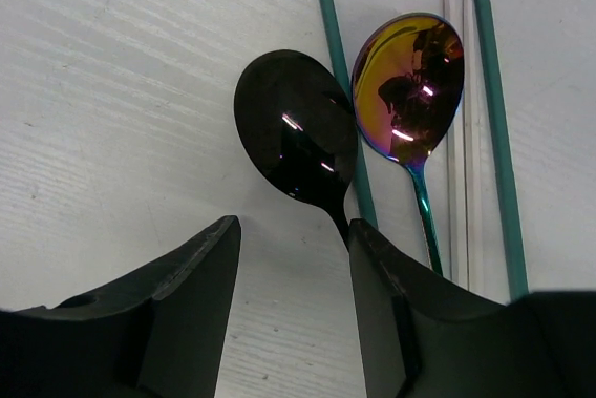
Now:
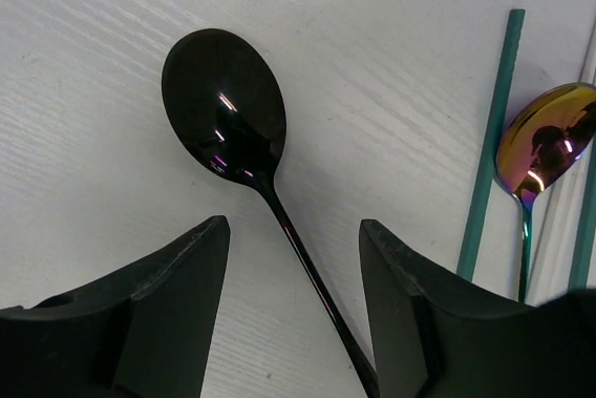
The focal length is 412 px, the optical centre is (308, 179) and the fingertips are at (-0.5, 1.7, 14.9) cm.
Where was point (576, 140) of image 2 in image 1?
[440, 83]
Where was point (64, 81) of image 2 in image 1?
out of view
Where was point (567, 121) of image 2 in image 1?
[407, 66]
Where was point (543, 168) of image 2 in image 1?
[409, 124]
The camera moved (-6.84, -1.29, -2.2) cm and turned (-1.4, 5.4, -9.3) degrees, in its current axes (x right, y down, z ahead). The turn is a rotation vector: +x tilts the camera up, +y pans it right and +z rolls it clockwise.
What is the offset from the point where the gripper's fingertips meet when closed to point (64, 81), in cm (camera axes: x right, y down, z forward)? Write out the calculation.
In image 1: out of view, so can't triangulate
Depth by eye ≈ 13.6 cm
Right of the camera ≈ -8.2 cm
Down from the camera ≈ -3.3 cm
From the fingertips = (right, down, depth) − fingertips = (-8.2, -3.3, 13.6) − (-0.5, 1.7, 14.9) = (-7.7, -5.0, -1.3) cm
Would the fingertips close on that exact spot? no
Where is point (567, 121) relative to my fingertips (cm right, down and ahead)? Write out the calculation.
In image 1: (407, 66)
Lens distortion: small
Without the rotation = (407, 66) rotated by (1.4, -5.4, 9.3) degrees = (385, 72)
Disparity in x = 385 − 567 = -182 px
Pixels from centre = 385 − 308 = 77 px
Depth = (focal length × move right − pixels from centre × move ahead) / disparity = (412 × (-6.84) − 77 × (-2.2)) / (-182) = (-2818.08 − (-169.4)) / (-182) = -2648.68 / (-182) = 14.6 cm
Right of the camera = (x − centre x) × depth / focal length = (567 − 308) × 14.6 / 412 = 9.2 cm
Down from the camera = (y − centre y) × depth / focal length = (121 − 179) × 14.6 / 412 = -2.1 cm
From the fingertips = (right, down, depth) − fingertips = (9.2, -2.1, 14.6) − (-0.5, 1.7, 14.9) = (9.7, -3.8, -0.3) cm
Would the fingertips close on that exact spot? no
